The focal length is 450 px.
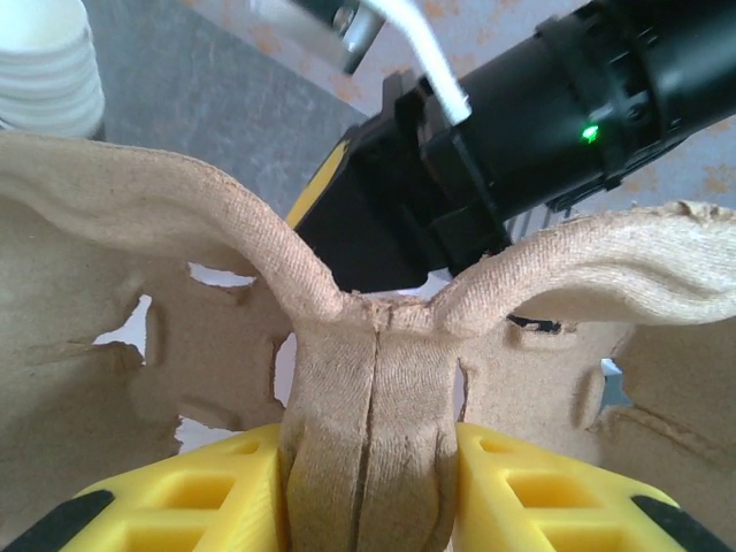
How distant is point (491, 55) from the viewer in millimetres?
566

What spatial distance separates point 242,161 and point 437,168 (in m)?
0.465

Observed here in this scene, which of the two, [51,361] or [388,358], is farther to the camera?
[51,361]

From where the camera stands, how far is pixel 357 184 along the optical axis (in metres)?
0.161

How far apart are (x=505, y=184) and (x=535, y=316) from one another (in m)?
0.074

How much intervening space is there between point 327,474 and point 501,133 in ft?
0.396

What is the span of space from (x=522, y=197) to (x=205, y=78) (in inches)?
21.73

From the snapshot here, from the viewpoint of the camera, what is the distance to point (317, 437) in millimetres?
72

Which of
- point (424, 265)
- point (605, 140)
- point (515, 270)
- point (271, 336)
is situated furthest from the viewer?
point (424, 265)

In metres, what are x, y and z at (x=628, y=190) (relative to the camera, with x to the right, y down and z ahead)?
(0.375, -0.122, 0.633)

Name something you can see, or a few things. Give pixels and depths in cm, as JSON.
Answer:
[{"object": "brown pulp cup carrier", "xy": [368, 368], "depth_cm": 7.0}]

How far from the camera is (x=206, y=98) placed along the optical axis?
57.4 cm

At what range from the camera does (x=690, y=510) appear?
0.371 feet

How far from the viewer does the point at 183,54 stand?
0.592 m

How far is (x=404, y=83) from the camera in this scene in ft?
0.591

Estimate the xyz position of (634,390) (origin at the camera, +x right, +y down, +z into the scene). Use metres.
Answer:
(0.075, 0.031, 0.124)

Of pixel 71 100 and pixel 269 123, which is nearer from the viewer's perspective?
pixel 71 100

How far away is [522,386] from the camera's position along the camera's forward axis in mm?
116
